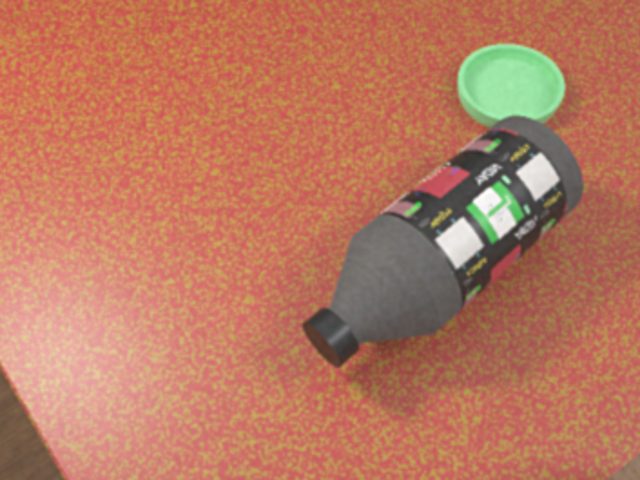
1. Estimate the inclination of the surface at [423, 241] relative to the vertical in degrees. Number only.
82
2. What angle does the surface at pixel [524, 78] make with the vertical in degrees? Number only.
90
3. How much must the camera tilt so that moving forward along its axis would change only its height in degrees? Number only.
33
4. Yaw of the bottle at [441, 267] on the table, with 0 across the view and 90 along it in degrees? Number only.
42
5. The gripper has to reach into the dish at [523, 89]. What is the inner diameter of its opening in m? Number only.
0.07
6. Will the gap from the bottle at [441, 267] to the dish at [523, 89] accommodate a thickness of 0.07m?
No.
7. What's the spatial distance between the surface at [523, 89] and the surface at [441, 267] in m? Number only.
0.20
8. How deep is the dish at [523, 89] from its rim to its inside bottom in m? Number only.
0.01
